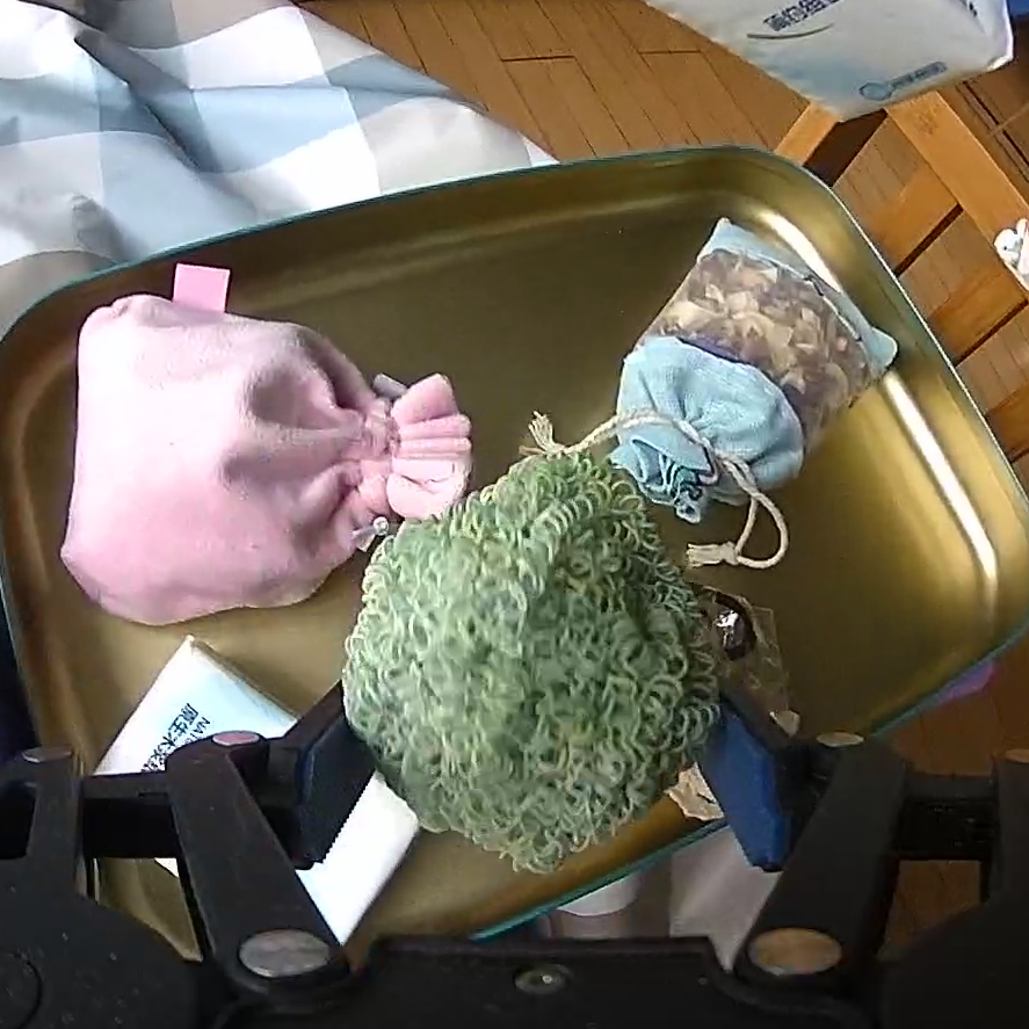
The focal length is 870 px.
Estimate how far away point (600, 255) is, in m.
0.308
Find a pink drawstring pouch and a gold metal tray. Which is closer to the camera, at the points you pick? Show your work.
Pink drawstring pouch: pixel (214, 472), depth ≈ 19.5 cm
Gold metal tray: pixel (882, 552), depth ≈ 29.1 cm
Compare the depths: 19.5 < 29.1
Closer to the camera: pink drawstring pouch
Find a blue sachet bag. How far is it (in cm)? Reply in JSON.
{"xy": [758, 367], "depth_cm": 25.9}
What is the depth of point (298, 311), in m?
0.270
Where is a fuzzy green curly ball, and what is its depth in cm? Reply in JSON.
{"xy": [538, 646], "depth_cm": 11.3}
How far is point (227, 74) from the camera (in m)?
0.365
